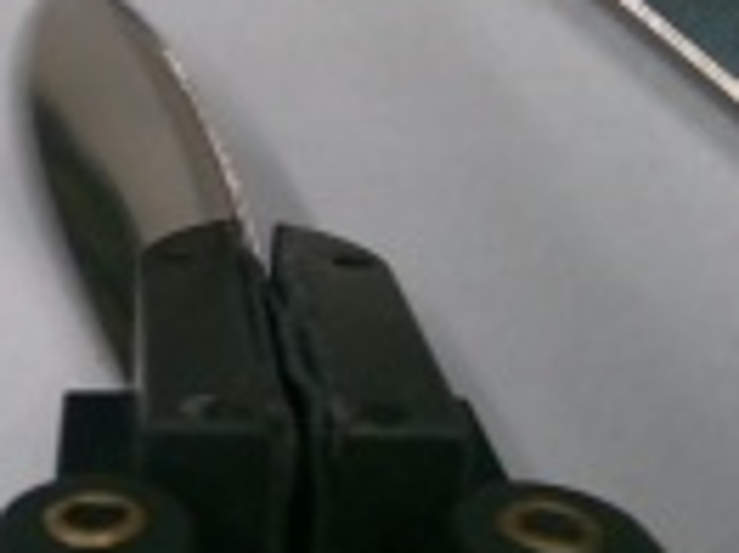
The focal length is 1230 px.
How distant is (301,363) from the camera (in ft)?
0.27

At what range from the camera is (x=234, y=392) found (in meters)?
0.08

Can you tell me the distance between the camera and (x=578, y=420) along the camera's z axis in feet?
0.41

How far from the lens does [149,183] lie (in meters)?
0.11

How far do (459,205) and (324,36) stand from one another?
2.6cm

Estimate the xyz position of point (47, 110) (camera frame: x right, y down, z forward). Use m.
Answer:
(-0.034, -0.018, 0.126)

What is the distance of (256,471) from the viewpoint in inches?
2.91

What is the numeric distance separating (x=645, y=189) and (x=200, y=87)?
0.05 meters

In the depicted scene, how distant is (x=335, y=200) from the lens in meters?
0.13

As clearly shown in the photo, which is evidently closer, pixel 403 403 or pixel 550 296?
pixel 403 403

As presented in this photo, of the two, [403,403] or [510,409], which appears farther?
[510,409]

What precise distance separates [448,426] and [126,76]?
60 millimetres

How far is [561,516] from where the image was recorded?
7.3cm

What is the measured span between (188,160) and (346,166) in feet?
0.10

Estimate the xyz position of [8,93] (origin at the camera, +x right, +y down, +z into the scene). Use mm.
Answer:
(-41, -21, 134)

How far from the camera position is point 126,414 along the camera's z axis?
0.273 ft

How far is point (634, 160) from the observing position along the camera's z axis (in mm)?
137

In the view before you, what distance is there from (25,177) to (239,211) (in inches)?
1.34

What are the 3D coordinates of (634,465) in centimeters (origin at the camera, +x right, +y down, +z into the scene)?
(2.4, 1.8, 12.3)
